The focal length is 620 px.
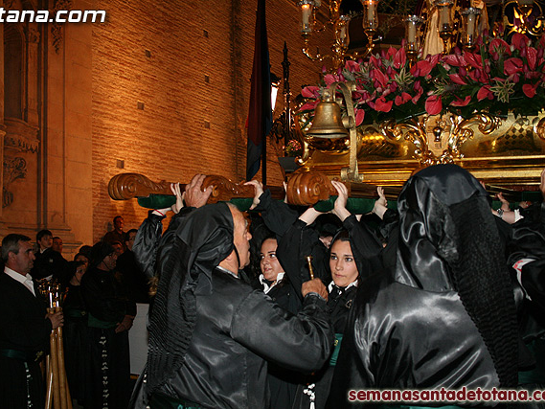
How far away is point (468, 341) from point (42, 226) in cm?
904

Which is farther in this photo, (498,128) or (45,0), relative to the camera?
(45,0)

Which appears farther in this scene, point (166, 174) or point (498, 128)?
point (166, 174)

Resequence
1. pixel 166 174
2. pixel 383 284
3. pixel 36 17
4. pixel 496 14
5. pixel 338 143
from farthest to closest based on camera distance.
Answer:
pixel 166 174 > pixel 36 17 > pixel 496 14 > pixel 338 143 > pixel 383 284

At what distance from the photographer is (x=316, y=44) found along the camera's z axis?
20631 mm

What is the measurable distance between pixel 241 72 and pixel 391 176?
12.4 metres

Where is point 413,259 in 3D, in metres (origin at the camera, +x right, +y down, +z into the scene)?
(0.51, 0.20, 2.25)

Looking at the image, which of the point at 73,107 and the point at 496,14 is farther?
the point at 73,107

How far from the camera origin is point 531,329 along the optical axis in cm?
327

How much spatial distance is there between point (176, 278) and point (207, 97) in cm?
1286

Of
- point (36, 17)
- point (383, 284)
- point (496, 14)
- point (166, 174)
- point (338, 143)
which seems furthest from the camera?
point (166, 174)

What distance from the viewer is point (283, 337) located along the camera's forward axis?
2465 millimetres

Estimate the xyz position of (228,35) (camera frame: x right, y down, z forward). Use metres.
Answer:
(-1.14, -4.36, 16.06)

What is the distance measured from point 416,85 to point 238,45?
12945mm

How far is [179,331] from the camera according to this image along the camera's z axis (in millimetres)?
2557

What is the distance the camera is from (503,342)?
2.21 meters

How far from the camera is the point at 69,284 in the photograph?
7.67 metres

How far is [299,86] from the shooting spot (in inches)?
778

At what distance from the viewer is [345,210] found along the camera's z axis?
324 cm

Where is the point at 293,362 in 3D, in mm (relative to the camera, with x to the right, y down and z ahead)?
(84, 634, 2489)

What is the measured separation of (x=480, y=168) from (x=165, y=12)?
1092 cm

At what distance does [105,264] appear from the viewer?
7320 mm

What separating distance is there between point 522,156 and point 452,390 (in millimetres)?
2342
